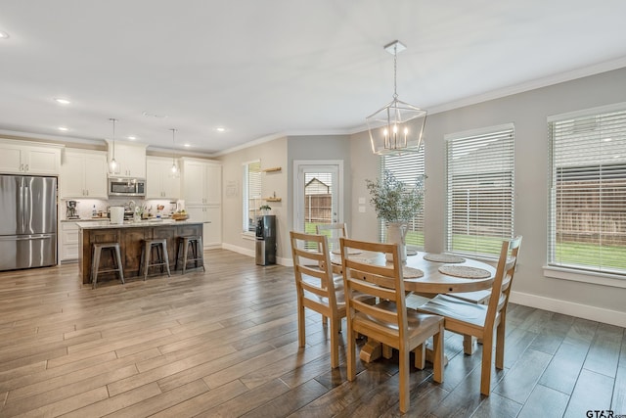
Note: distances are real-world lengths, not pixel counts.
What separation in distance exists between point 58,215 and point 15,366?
4.71 metres

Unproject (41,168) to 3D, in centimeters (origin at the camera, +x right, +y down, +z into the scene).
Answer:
(-527, -78, 574)

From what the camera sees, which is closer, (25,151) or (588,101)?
(588,101)

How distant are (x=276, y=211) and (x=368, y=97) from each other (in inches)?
120

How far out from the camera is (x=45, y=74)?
3283 millimetres

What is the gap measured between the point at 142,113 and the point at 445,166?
4.73 m

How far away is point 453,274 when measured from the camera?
6.93ft

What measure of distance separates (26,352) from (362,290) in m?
2.87

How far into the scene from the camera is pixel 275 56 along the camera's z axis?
2.90m

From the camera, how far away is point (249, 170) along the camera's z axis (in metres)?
7.19

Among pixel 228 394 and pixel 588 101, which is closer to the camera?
pixel 228 394

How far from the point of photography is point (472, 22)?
236 cm

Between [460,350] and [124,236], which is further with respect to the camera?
[124,236]

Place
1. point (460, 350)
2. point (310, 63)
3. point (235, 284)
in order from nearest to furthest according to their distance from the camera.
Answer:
point (460, 350)
point (310, 63)
point (235, 284)

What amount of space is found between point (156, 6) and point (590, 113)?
13.9 feet

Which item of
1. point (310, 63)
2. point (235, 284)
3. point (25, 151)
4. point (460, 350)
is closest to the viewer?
point (460, 350)

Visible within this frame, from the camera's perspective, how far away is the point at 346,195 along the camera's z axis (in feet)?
18.8

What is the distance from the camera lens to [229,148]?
25.0 ft

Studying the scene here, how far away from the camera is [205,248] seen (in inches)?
306

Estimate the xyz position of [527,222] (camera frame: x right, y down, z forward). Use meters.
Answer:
(2.58, 0.16, 3.55)

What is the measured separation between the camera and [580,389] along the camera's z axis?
2.01 m

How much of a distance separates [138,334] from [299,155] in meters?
4.02

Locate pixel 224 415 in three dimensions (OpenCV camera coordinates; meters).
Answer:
(-0.53, 1.23, 1.76)
